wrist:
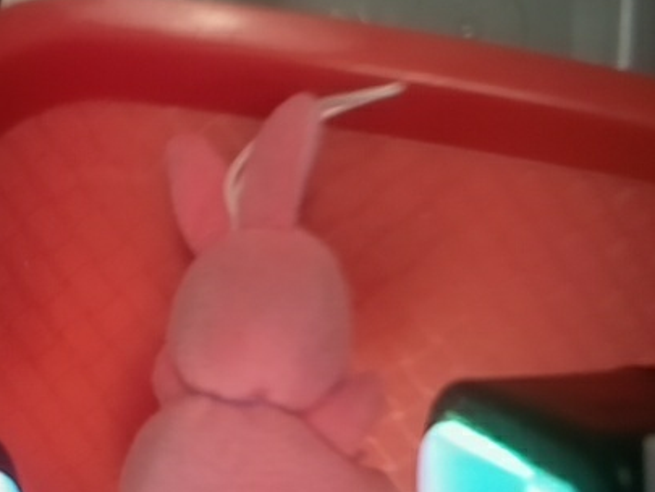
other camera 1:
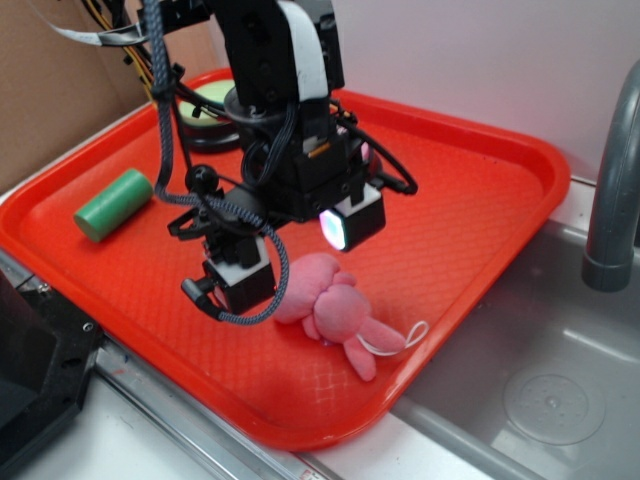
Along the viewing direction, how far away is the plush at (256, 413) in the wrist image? about 7.7 centimetres
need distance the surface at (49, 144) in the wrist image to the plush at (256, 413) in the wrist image about 7.1 centimetres
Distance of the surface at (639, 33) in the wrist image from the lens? about 13.4 centimetres
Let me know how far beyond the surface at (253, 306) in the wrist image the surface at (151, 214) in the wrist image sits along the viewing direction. about 2.5 centimetres
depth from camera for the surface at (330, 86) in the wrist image about 10.1 centimetres
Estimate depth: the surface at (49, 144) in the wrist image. about 10.4 centimetres
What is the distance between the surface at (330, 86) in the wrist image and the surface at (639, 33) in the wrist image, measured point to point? about 8.2 centimetres
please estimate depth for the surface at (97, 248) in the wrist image about 10.4 centimetres
